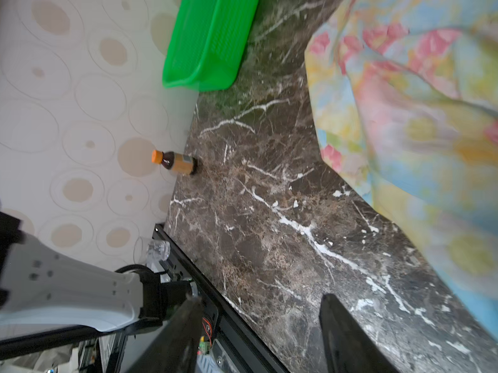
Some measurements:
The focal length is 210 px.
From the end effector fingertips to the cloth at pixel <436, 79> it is 23.5cm.
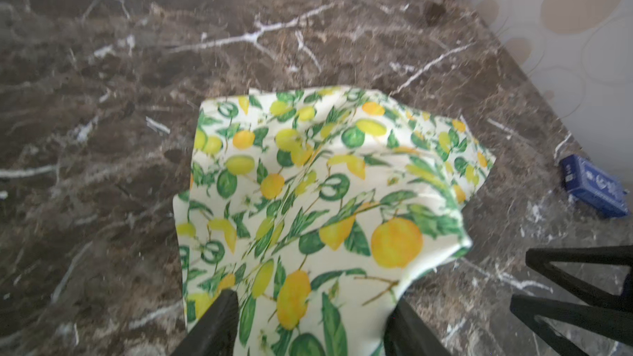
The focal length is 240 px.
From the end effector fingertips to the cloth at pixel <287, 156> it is 15.8cm.
